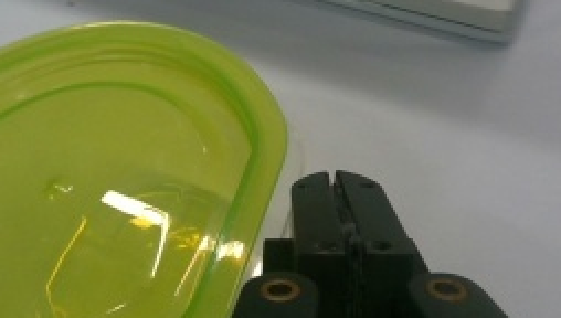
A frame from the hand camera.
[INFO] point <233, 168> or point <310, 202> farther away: point <233, 168>
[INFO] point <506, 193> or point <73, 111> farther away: point <73, 111>
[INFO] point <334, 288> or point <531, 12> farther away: point <531, 12>
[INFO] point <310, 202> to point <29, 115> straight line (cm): 14.4
